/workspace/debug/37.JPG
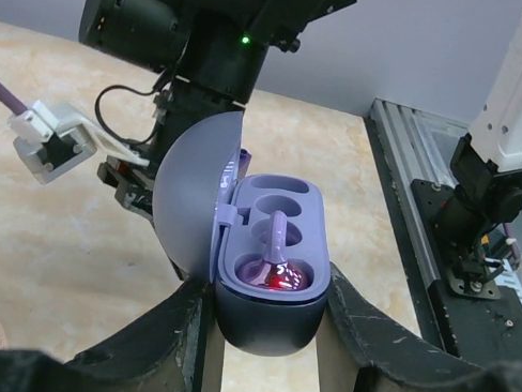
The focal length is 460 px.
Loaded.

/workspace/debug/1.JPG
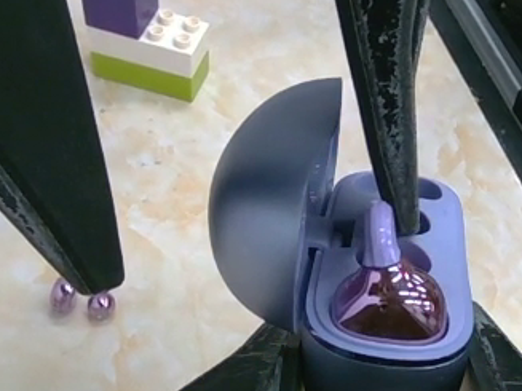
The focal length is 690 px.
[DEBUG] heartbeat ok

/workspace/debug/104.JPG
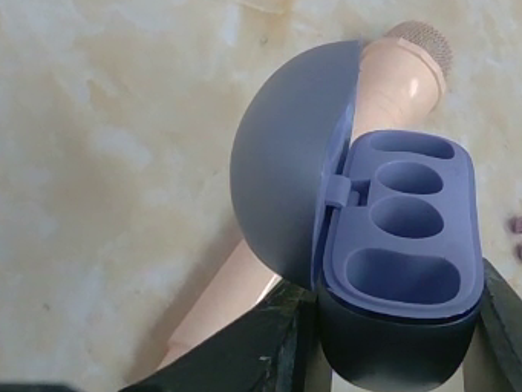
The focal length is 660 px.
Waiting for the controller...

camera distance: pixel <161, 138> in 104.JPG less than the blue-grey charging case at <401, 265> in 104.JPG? no
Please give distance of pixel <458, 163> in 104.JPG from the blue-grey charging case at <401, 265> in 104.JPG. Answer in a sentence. The blue-grey charging case at <401, 265> in 104.JPG lies at a distance from pixel <458, 163> in 104.JPG of about 3.5 cm.
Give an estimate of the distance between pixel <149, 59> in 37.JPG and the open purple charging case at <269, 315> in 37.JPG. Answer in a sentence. Measured point to point, pixel <149, 59> in 37.JPG and the open purple charging case at <269, 315> in 37.JPG are 24.0 cm apart.
